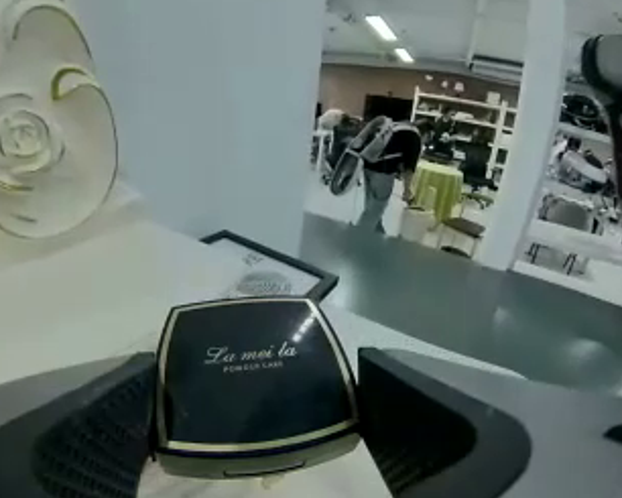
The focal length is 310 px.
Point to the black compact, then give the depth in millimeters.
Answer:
(x=255, y=379), 102 millimetres
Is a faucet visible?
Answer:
No.
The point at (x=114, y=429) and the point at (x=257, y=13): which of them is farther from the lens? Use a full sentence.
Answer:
In terms of distance to the camera, between the point at (x=114, y=429) and the point at (x=257, y=13) the larger belongs to the point at (x=257, y=13).
